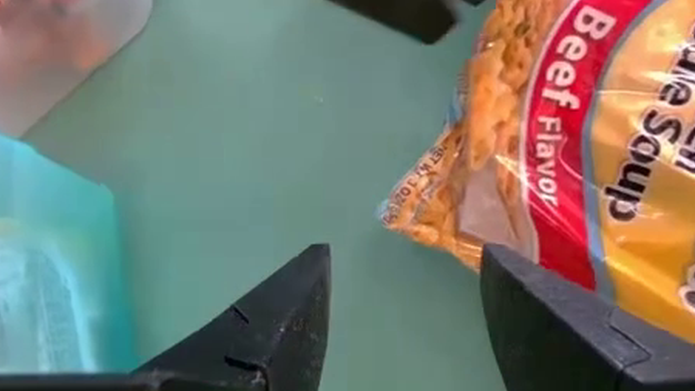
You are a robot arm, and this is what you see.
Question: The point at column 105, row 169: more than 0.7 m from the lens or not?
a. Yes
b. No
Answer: b.

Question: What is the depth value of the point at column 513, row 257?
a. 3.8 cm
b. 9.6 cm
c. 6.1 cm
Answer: b.

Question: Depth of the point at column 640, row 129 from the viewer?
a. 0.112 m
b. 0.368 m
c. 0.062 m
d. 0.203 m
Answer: a.

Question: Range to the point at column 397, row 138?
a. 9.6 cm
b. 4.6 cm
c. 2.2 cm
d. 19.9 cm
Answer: d.

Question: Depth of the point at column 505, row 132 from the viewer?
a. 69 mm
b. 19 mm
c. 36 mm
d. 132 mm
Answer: d.

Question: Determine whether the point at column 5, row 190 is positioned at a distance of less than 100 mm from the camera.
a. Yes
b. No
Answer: b.

